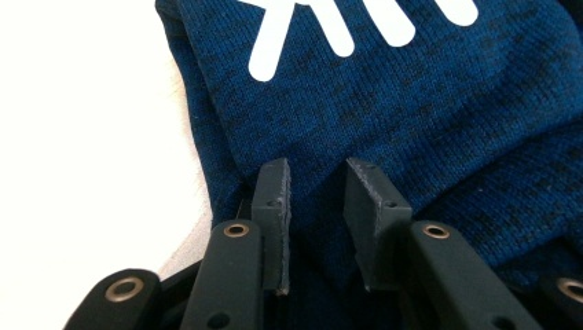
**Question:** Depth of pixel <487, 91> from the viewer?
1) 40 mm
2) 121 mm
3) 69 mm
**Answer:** 2

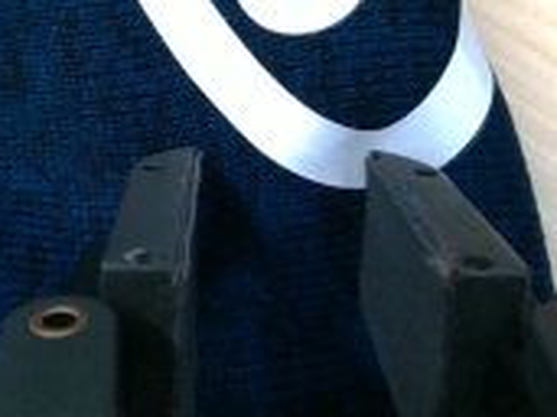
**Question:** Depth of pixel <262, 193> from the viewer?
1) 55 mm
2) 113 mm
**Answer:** 2

